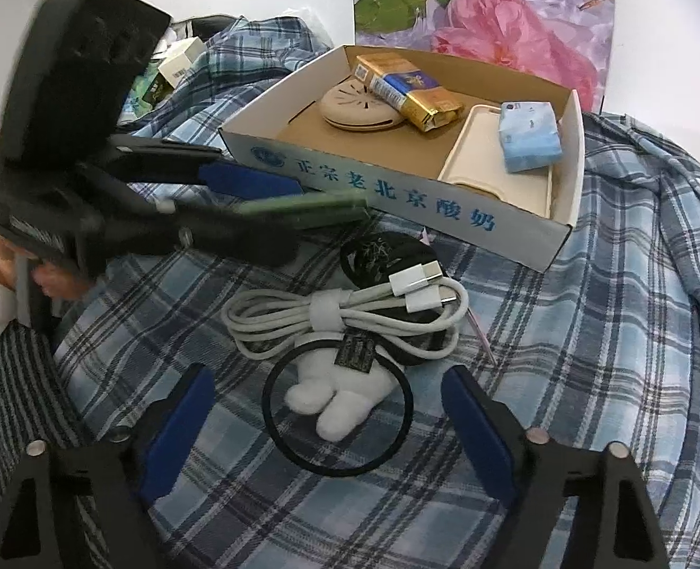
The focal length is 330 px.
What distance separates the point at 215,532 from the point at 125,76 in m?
0.22

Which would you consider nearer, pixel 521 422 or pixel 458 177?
pixel 521 422

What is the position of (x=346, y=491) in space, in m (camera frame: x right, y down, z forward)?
(0.000, 0.080, 0.108)

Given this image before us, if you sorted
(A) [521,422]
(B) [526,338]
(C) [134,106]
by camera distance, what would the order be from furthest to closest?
(C) [134,106]
(B) [526,338]
(A) [521,422]

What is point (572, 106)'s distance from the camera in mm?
180

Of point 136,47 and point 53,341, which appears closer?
point 136,47

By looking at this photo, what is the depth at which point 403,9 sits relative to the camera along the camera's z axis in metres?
0.26

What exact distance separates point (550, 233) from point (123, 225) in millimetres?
170

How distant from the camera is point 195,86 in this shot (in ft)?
1.02

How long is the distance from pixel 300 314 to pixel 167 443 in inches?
3.00

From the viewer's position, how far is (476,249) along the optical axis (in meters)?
0.17

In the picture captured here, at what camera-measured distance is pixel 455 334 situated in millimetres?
132

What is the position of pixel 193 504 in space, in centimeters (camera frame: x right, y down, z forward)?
(-6.7, 9.8, 10.7)

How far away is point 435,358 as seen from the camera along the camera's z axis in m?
0.13

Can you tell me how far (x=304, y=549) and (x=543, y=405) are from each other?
0.11 meters

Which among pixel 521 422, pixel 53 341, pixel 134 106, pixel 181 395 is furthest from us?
pixel 134 106

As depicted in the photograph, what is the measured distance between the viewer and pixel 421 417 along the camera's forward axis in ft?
0.40

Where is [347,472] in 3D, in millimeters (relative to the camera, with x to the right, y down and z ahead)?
(0, 68, 105)

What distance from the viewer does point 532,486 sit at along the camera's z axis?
0.05m

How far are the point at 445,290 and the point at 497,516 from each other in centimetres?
9.5

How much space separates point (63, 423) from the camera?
12.4cm

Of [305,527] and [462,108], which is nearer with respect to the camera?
[305,527]

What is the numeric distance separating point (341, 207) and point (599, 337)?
0.15 metres
